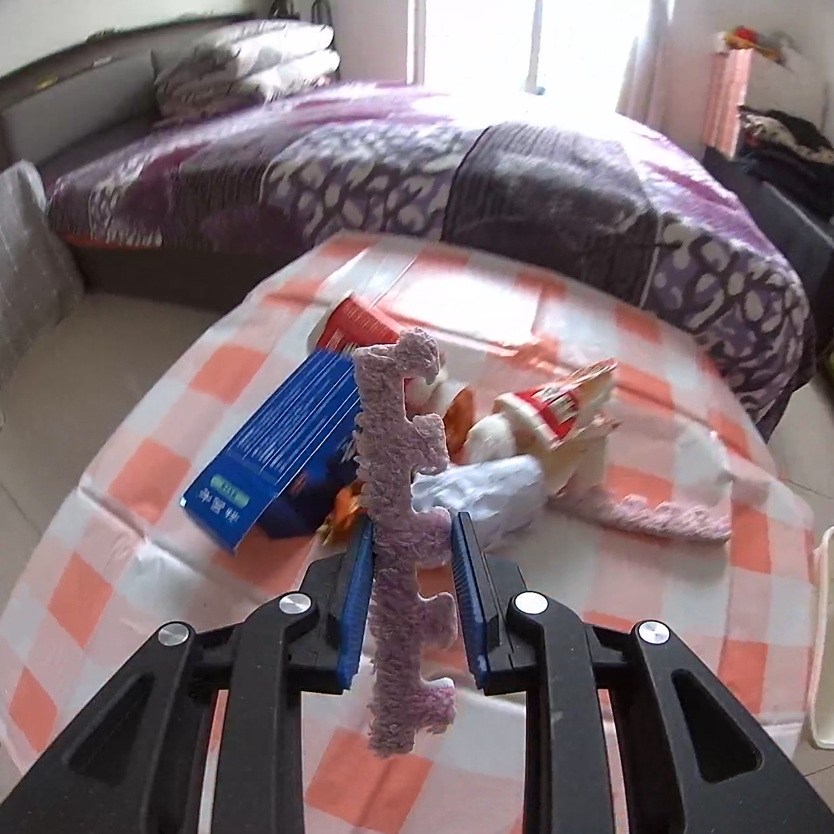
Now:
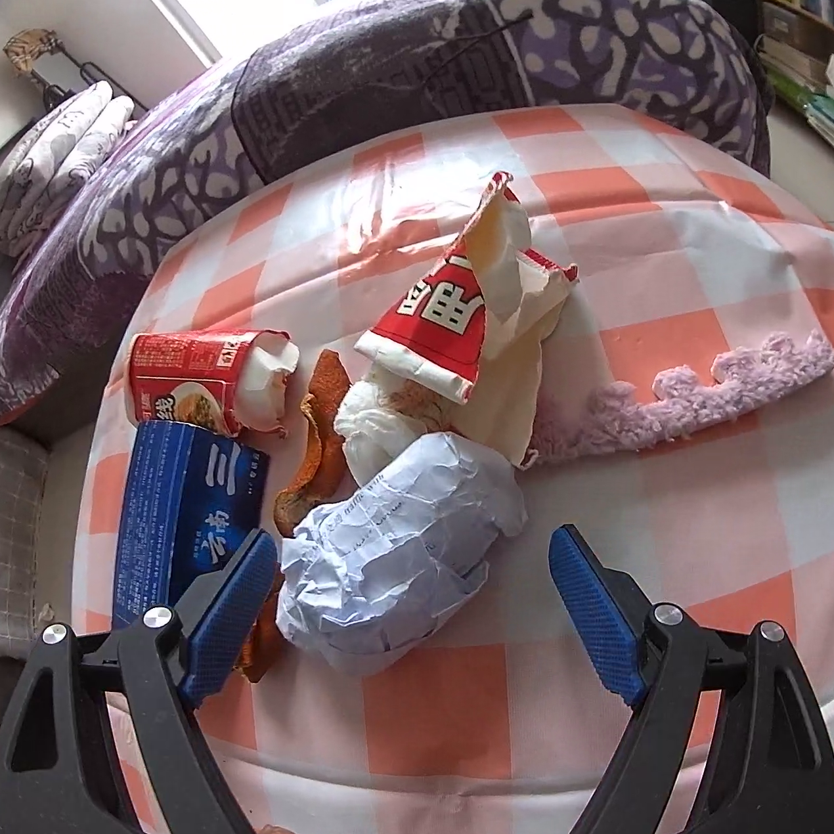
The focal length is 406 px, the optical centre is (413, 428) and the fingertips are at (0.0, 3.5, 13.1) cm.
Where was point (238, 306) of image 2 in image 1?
[410, 320]
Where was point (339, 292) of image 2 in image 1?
[484, 360]
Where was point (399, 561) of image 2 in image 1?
[498, 501]
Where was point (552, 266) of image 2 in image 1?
[604, 416]
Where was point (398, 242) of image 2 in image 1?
[531, 354]
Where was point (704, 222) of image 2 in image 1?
[695, 436]
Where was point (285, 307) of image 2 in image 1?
[446, 345]
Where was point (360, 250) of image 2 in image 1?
[507, 344]
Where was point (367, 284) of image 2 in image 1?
[501, 366]
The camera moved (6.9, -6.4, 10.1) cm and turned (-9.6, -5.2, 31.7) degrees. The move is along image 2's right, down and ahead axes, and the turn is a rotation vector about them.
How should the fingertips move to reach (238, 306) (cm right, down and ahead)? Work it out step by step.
In image 1: (410, 320)
Lens distortion: too large to triangulate
Depth ≈ 22.2 cm
Right of the camera ≈ -10.6 cm
Down from the camera ≈ -7.4 cm
Offset = (right, down, depth) - fingertips = (-10.6, -7.4, 22.2) - (0.0, 3.5, 13.1) = (-10.6, -10.9, 9.1) cm
Would the fingertips close on that exact spot? no
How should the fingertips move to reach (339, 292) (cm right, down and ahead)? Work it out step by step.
In image 1: (484, 360)
Lens distortion: small
Corrected for the turn = (484, 360) rotated by (9.6, 5.2, -31.7) degrees = (456, 249)
Parallax in x = 456 - 339 = 117 px
Pixels from centre = 456 - 413 = 43 px
Depth = (focal length × move right - pixels from centre × move ahead) / parallax = (406 × 6.9 - 43 × 10.1) / 117 = (2801.4 - 434.3) / 117 = 2367.1 / 117 = 20.2 cm
Right of the camera ≈ -3.9 cm
Down from the camera ≈ -7.2 cm
Offset = (right, down, depth) - fingertips = (-3.9, -7.2, 20.2) - (0.0, 3.5, 13.1) = (-3.9, -10.7, 7.1) cm
Would the fingertips close on that exact spot? no
